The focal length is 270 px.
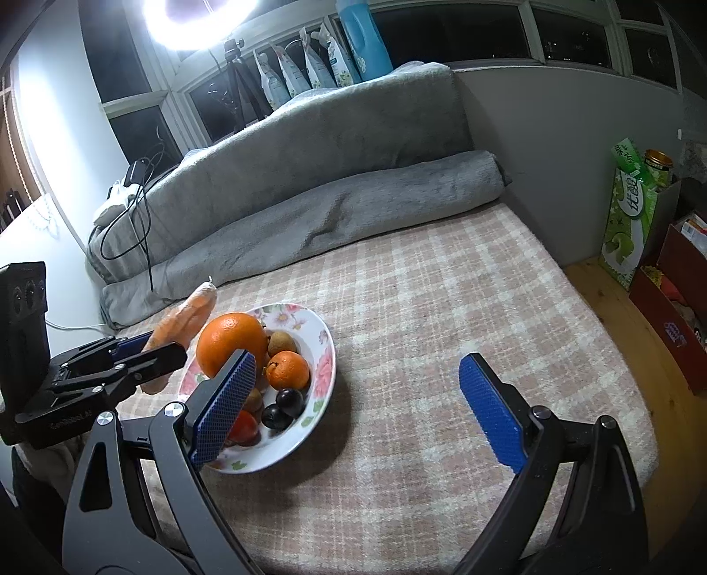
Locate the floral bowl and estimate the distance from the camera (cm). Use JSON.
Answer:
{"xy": [323, 345], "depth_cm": 21.9}

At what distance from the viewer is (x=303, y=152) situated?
34.1 centimetres

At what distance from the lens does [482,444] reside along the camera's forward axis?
5.60 inches

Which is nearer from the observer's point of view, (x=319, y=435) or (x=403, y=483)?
(x=403, y=483)

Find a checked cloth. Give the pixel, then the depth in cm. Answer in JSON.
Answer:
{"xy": [442, 319], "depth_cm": 23.5}

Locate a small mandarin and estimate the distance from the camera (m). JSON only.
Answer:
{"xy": [290, 369], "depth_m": 0.205}

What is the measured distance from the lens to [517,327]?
197 mm

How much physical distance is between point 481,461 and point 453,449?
0.02 m

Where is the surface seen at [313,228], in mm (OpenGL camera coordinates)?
(-57, 69, -366)

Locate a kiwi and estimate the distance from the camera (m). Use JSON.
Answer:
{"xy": [283, 342], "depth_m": 0.236}

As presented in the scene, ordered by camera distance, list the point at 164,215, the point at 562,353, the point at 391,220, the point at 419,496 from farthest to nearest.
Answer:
the point at 164,215 > the point at 391,220 > the point at 562,353 > the point at 419,496

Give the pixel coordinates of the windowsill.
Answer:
(492, 63)

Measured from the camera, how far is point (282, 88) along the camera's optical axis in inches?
23.46

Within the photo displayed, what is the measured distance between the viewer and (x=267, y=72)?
54.4cm

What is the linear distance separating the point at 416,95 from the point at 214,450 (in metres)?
0.39

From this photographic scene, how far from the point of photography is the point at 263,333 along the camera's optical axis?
0.24 metres

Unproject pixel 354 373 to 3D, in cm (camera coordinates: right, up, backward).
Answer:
(-0.1, -8.0, -22.3)

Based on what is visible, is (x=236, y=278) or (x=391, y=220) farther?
(x=236, y=278)

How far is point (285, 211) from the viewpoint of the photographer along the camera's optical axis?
0.37 meters

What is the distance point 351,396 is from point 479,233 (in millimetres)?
235

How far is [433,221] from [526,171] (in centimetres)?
20.0

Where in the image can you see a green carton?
(628, 217)

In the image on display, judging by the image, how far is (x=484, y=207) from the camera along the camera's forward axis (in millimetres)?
331
